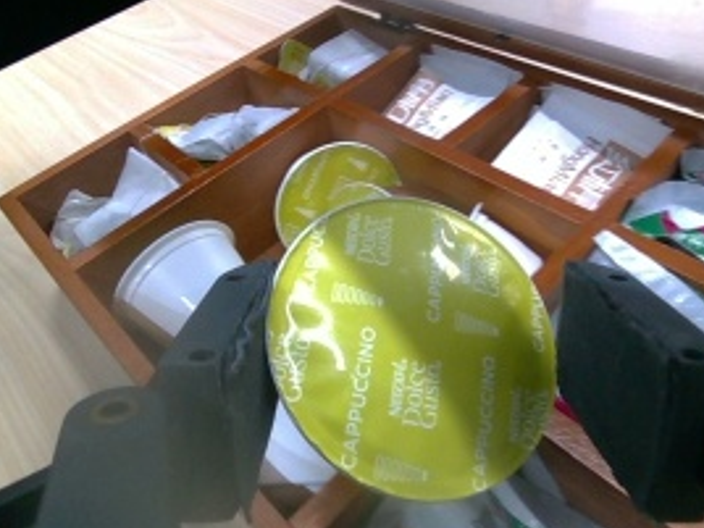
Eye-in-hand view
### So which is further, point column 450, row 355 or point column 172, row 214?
point column 172, row 214

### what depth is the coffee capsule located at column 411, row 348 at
8.5cm

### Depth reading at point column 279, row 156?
24.0cm

